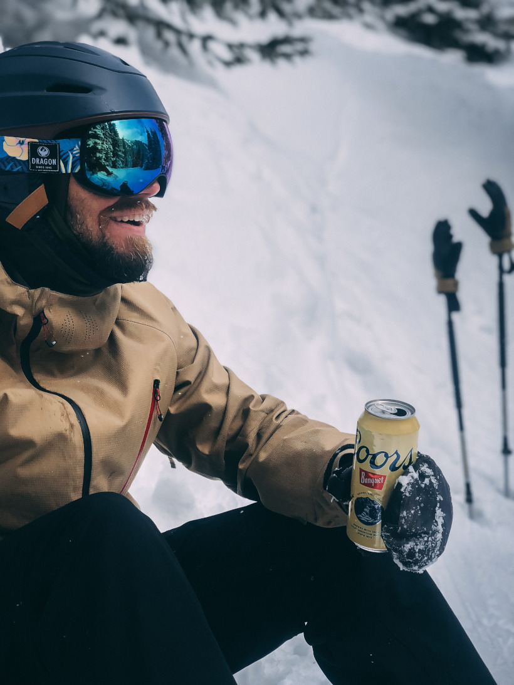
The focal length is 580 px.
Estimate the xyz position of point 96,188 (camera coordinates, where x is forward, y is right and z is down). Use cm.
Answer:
(174, -48, -46)

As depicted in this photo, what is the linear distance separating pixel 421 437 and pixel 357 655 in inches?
107

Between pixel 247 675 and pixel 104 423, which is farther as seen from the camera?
pixel 247 675

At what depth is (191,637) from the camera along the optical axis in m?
1.18

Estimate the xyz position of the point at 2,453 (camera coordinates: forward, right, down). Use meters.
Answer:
(1.37, -0.60, 0.26)

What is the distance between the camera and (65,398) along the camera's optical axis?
1483mm

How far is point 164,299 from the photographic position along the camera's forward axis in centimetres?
192

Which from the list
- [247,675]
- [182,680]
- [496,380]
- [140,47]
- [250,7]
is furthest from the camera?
[250,7]

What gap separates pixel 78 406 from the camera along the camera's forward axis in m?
1.48

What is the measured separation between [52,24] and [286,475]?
5862 mm

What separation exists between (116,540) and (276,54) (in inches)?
345

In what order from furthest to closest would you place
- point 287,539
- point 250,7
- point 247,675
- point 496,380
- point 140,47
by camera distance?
point 250,7 → point 140,47 → point 496,380 → point 247,675 → point 287,539

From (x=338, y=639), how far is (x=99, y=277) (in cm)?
120

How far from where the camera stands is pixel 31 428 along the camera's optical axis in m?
1.39

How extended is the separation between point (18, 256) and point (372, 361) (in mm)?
3552

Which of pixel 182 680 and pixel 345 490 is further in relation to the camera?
pixel 345 490

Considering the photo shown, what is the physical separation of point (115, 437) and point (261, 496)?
0.48m

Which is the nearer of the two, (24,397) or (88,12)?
(24,397)

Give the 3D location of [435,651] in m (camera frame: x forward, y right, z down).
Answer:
(1.47, 0.45, 0.78)

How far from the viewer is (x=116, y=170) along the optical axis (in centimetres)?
173

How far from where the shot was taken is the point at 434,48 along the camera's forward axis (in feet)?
34.5

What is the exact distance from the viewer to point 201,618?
1221 millimetres

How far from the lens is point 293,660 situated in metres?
2.19
